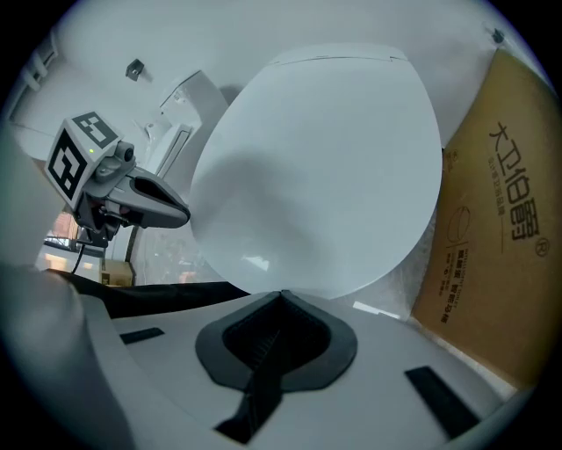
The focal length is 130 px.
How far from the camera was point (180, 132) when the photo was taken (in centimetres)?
47.3

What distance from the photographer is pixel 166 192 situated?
0.152m

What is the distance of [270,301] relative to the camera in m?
0.091

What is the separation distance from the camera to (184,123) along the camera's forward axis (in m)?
0.553

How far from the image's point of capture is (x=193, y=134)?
513 millimetres

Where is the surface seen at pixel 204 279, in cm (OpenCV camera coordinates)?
(-49.8, 33.8, 75.0)

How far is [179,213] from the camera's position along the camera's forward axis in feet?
0.488

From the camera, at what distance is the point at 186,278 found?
0.810 m

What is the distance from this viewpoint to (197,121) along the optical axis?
1.694 feet

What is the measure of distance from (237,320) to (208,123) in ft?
2.778

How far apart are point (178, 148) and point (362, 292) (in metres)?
1.030

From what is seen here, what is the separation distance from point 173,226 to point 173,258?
113.0 centimetres

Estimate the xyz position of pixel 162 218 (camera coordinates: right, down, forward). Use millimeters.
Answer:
(-144, -10, 129)

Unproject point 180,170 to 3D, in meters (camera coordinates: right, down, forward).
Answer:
(-0.516, -0.284, 0.551)

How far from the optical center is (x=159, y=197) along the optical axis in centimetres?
15.1
